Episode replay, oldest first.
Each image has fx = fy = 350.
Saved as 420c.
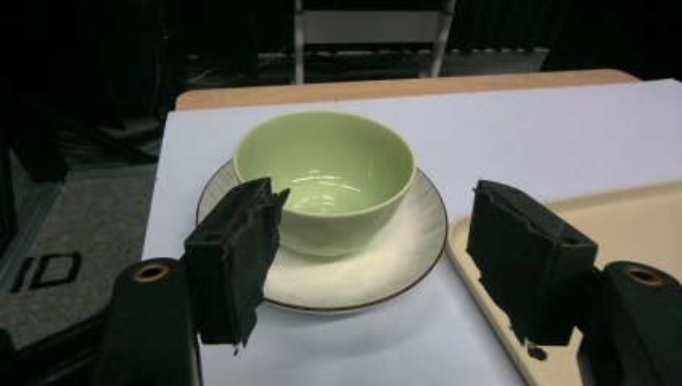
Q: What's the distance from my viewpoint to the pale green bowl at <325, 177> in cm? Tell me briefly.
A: About 30 cm.
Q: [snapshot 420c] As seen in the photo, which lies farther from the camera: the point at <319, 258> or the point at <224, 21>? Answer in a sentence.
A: The point at <224, 21> is the farther one.
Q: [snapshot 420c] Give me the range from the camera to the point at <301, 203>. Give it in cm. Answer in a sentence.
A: The depth is 29 cm.
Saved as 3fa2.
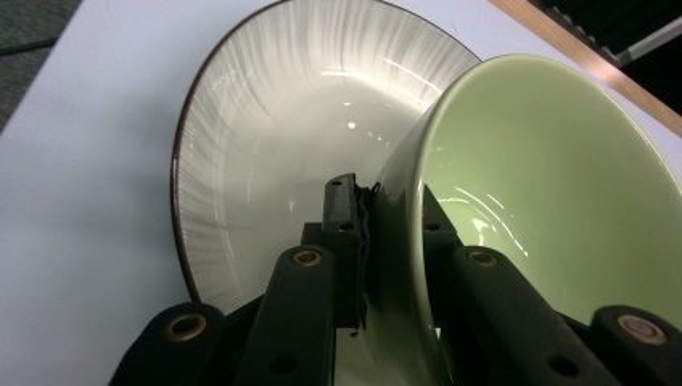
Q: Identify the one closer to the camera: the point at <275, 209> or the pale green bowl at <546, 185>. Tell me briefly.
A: Going with the point at <275, 209>.
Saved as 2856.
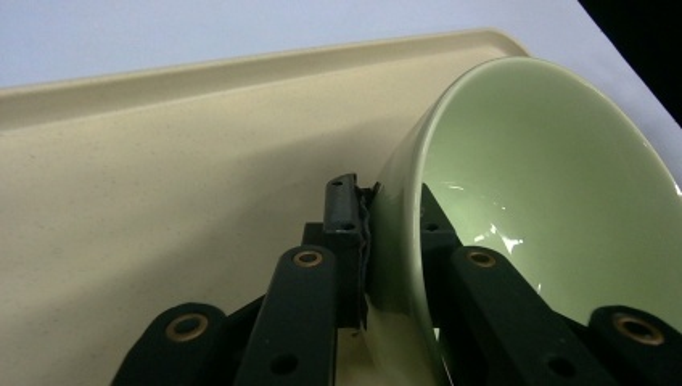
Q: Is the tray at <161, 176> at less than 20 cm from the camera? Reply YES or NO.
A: YES.
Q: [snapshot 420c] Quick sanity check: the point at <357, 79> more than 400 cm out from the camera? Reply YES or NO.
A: NO.
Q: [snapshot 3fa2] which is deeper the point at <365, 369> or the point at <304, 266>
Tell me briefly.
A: the point at <365, 369>
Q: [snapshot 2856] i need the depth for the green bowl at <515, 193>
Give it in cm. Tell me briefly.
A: 17 cm, roughly.
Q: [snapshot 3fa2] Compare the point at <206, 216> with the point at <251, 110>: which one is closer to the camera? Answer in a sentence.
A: The point at <206, 216> is closer to the camera.
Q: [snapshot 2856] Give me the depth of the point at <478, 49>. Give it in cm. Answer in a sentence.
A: Its depth is about 26 cm.
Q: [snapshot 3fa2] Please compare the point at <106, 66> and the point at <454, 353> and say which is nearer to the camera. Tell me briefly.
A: The point at <454, 353>, it seems.
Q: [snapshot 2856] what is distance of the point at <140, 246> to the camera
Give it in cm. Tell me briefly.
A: About 12 cm from the camera.
